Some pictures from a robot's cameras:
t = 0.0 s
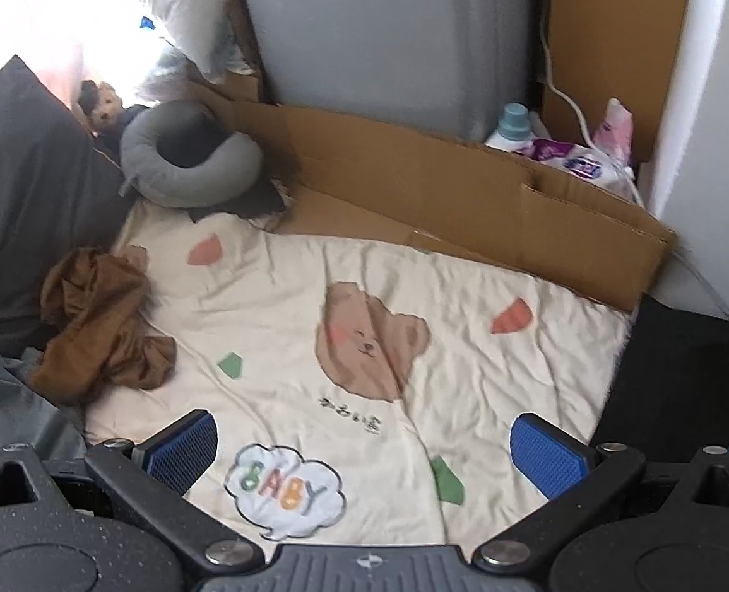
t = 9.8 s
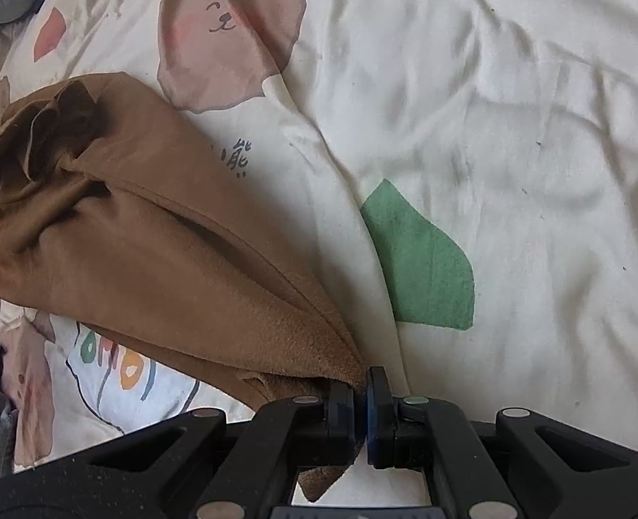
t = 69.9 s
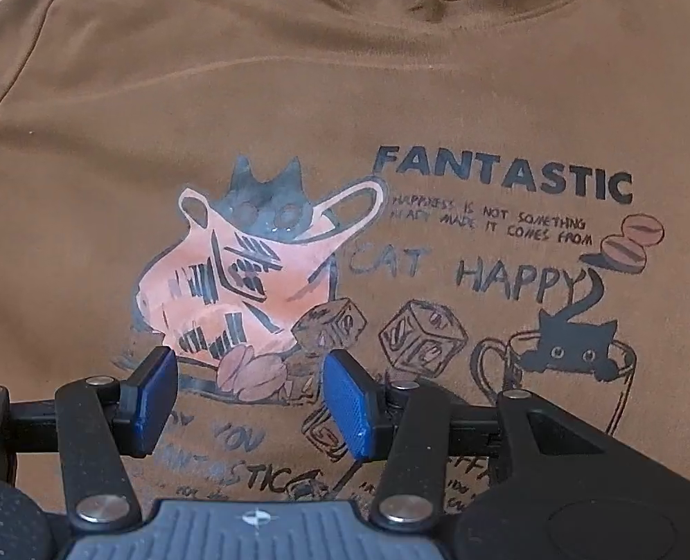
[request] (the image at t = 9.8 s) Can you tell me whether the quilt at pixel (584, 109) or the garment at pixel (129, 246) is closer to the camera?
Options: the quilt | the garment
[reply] the quilt
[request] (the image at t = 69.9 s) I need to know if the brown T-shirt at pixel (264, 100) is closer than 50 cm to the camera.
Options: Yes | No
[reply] Yes
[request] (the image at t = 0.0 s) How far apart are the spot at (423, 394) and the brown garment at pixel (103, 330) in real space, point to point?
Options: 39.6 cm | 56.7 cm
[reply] 56.7 cm
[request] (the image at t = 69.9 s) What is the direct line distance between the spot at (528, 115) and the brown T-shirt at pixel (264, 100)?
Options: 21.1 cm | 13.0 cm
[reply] 13.0 cm
